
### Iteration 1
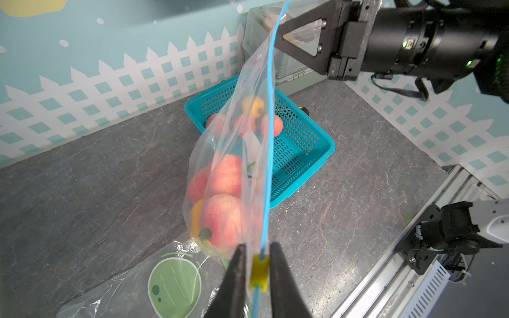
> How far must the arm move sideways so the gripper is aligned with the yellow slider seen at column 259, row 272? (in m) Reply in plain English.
In the left-right direction, the yellow slider seen at column 259, row 272 is displaced from the claw by 0.001 metres to the right.

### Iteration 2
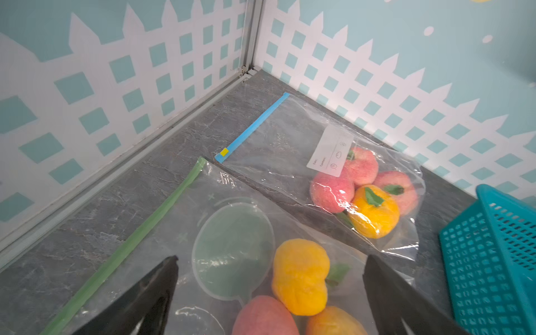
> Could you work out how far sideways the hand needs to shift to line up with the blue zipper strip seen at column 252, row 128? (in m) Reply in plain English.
For the fingers to line up with the blue zipper strip seen at column 252, row 128, the hand should shift 0.036 metres to the left.
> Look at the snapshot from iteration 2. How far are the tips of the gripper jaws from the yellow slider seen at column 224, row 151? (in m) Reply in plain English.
Measured from the fingertips, the yellow slider seen at column 224, row 151 is 0.251 metres away.
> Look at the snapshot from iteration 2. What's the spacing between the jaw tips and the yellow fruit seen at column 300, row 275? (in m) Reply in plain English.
The yellow fruit seen at column 300, row 275 is located 0.134 metres from the end effector's fingertips.
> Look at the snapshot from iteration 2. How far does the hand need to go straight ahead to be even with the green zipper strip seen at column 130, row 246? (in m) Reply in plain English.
The approach-axis offset between the TCP and the green zipper strip seen at column 130, row 246 is 0.093 metres.
